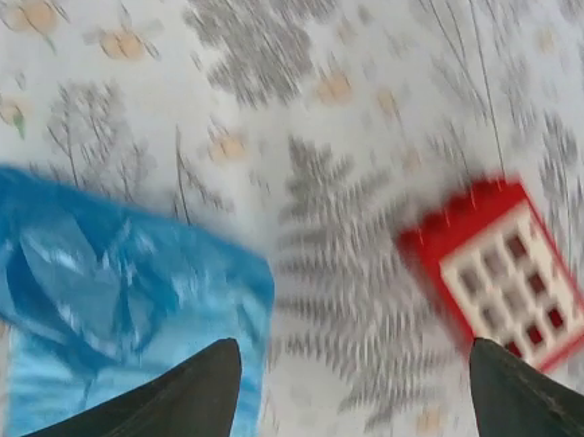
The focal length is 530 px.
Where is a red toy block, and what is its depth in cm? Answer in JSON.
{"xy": [482, 253], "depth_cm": 25.3}
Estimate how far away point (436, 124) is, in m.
0.273
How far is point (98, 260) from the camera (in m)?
0.212
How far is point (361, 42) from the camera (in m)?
0.258
